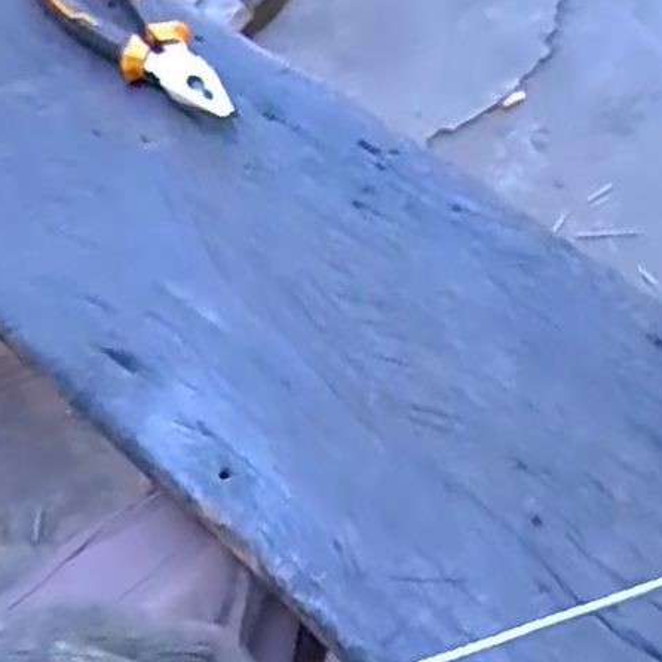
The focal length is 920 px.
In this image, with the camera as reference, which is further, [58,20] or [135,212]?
[58,20]

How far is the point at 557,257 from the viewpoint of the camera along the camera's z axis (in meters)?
0.51

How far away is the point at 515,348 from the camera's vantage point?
1.587ft

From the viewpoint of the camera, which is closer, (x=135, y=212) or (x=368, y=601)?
(x=368, y=601)

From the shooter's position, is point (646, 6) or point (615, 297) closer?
point (615, 297)

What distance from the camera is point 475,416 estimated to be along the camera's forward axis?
467 millimetres

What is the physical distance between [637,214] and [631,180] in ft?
0.15

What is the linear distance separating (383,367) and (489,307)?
66 millimetres

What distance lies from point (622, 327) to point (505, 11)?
785 mm

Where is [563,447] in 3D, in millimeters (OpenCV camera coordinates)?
(113, 57, 458)

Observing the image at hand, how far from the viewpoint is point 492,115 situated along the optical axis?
1086 millimetres

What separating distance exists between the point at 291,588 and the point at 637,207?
73.9 centimetres

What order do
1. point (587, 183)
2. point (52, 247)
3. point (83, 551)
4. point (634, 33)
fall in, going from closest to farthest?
point (83, 551) → point (52, 247) → point (587, 183) → point (634, 33)

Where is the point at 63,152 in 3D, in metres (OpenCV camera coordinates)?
(-0.164, -0.110, 0.558)

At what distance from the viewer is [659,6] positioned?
1170 mm

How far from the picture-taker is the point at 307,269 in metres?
0.51

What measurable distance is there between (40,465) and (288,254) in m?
0.49

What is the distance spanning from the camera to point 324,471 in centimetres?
45.0

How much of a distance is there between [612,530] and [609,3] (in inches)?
36.03

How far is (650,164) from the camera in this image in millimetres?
1048

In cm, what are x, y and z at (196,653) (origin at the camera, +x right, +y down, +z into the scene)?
(-4.9, 11.7, 33.2)

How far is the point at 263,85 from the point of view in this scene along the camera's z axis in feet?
1.92

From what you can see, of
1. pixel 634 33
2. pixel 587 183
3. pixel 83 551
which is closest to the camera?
pixel 83 551
